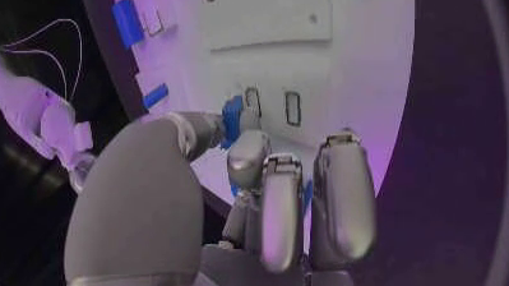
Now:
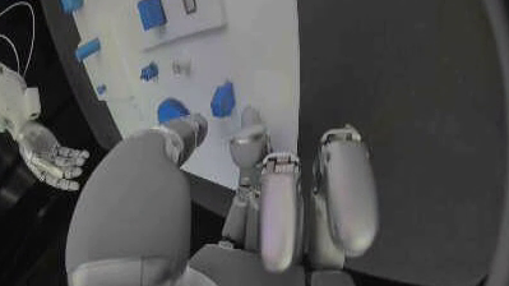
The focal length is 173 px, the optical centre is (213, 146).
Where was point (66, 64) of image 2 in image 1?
[118, 81]
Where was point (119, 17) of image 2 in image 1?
[197, 79]
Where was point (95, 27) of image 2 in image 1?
[161, 71]
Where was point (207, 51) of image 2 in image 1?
[299, 153]
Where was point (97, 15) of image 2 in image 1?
[166, 63]
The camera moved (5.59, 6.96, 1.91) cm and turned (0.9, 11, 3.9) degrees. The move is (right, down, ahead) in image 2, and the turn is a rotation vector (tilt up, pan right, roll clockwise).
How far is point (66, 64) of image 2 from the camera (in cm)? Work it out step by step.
In image 1: (118, 81)
Lens distortion: too large to triangulate
Estimated depth ≈ 38.8 cm
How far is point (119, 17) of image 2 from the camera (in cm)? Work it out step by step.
In image 1: (197, 79)
Lens distortion: too large to triangulate
Estimated depth ≈ 17.2 cm
